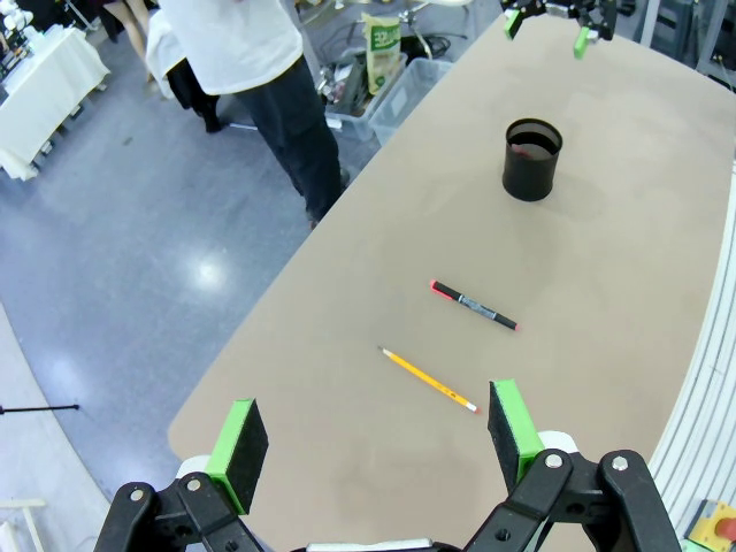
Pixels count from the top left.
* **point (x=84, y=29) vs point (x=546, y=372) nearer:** point (x=546, y=372)
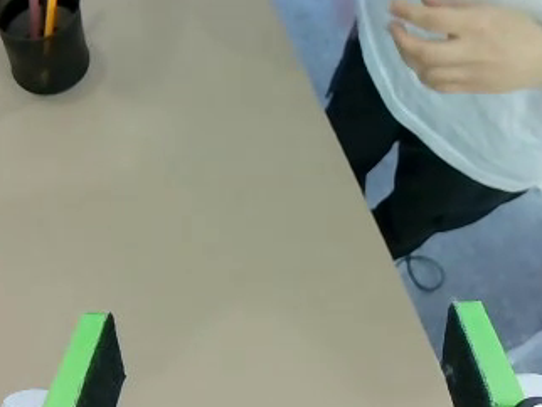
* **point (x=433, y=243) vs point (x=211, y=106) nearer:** point (x=211, y=106)
